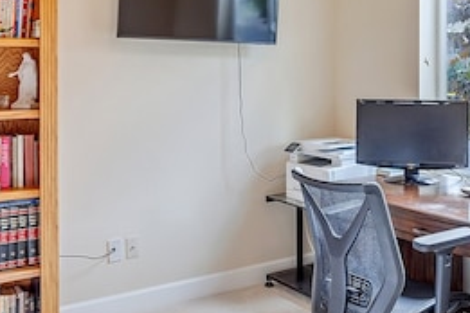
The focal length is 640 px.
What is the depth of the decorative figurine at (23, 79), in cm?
290.0
